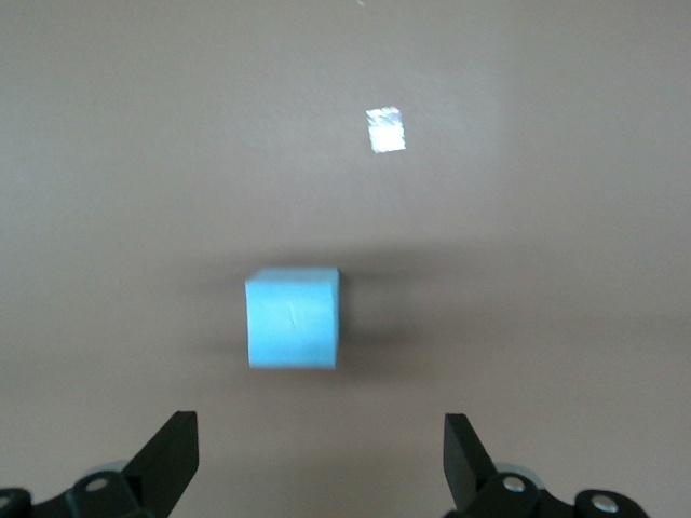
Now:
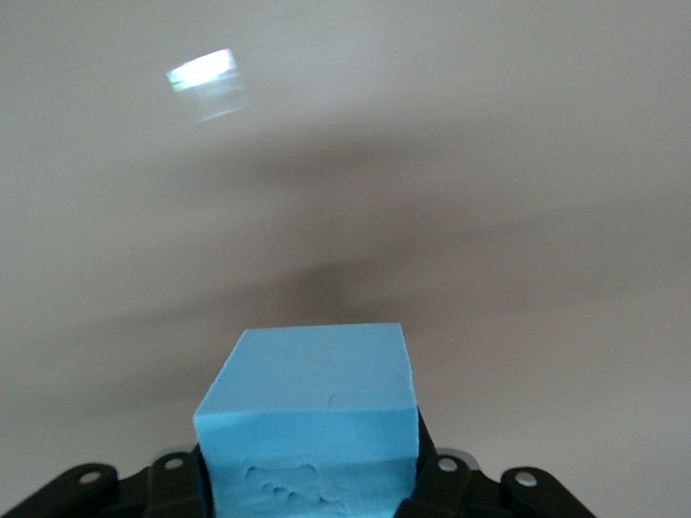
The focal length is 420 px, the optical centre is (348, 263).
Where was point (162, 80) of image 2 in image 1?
[363, 112]
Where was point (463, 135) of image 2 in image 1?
[564, 187]
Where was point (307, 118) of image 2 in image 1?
[455, 154]
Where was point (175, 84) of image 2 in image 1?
[371, 116]
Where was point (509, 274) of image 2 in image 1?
[583, 303]
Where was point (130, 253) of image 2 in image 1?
[298, 229]
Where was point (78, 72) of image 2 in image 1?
[309, 97]
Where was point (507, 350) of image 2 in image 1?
[573, 371]
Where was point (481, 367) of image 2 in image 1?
[548, 382]
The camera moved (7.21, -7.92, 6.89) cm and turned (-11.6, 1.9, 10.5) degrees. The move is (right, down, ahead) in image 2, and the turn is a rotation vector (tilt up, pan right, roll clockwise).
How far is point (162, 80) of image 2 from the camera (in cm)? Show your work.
Same point in image 1: (363, 112)
Lens distortion: small
Corrected for the turn = (363, 112) rotated by (11.6, -1.9, -10.5) degrees = (311, 8)
Shift in x = 311 − 162 = 149 px
Pixels from centre = 311 − 348 = -37 px
Depth = (focal length × move right − pixels from centre × move ahead) ÷ shift = (420 × 7.21 − (-37) × 6.89) ÷ 149 = (3028.2 − (-254.93)) ÷ 149 = 3283.13 ÷ 149 = 22.0 cm
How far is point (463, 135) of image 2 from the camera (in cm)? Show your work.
Same point in image 1: (564, 187)
Lens distortion: small
Corrected for the turn = (564, 187) rotated by (11.6, -1.9, -10.5) degrees = (535, 57)
Shift in y = 57 − 135 = -78 px
Pixels from centre = 57 − 263 = -206 px
Depth = (focal length × move down − pixels from centre × move ahead) ÷ shift = (420 × (-7.92) − (-206) × 6.89) ÷ (-78) = (-3326.4 − (-1419.34)) ÷ (-78) = -1907.06 ÷ (-78) = 24.4 cm
